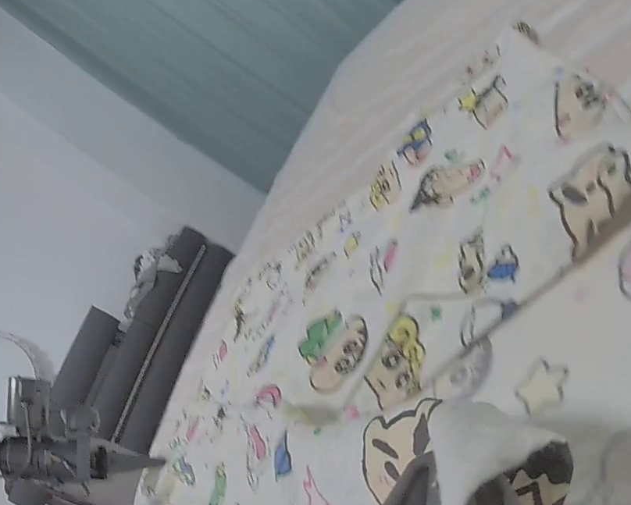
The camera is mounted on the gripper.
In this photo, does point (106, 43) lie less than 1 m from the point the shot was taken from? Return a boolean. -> False
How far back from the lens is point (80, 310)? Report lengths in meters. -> 2.17 m.
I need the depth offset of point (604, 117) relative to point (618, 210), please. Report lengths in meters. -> 0.03 m.
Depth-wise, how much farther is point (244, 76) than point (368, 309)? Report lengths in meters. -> 1.76 m.
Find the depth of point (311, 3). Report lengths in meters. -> 1.58 m.
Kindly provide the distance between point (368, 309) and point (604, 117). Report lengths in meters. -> 0.19 m.
